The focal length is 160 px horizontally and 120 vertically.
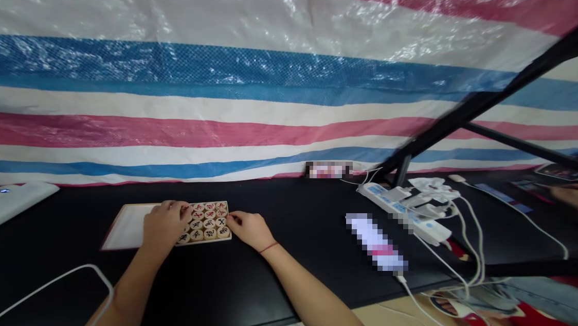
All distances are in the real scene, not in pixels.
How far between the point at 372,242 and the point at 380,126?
1.322ft

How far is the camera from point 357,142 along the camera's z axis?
0.535 metres

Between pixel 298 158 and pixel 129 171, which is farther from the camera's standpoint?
pixel 298 158

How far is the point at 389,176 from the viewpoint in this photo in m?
0.697

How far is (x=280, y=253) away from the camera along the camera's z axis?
29.4 cm

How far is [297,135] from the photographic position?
376mm

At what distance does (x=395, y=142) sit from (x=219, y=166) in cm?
53.1

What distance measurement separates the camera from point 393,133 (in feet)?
1.813

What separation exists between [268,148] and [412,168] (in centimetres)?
61.8

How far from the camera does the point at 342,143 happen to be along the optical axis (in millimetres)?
513

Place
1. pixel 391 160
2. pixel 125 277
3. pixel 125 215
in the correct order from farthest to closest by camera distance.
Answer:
1. pixel 391 160
2. pixel 125 215
3. pixel 125 277

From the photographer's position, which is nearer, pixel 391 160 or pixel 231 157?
pixel 231 157

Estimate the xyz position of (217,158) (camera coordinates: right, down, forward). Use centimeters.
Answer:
(-16.4, -1.4, 34.7)

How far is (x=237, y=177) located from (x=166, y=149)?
0.215 m

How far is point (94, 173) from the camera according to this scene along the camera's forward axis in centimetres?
28.5

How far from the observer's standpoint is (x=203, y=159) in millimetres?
334

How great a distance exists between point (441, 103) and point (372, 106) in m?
0.200

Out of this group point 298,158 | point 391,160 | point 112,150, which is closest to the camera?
point 112,150

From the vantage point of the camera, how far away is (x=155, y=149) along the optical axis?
0.911 feet

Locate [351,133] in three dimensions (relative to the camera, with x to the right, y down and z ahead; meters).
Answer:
(0.153, -0.098, 0.478)

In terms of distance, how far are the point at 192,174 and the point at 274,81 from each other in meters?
0.312

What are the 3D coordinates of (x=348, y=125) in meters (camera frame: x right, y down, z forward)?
(0.131, -0.114, 0.432)

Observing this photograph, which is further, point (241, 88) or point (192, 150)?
point (192, 150)
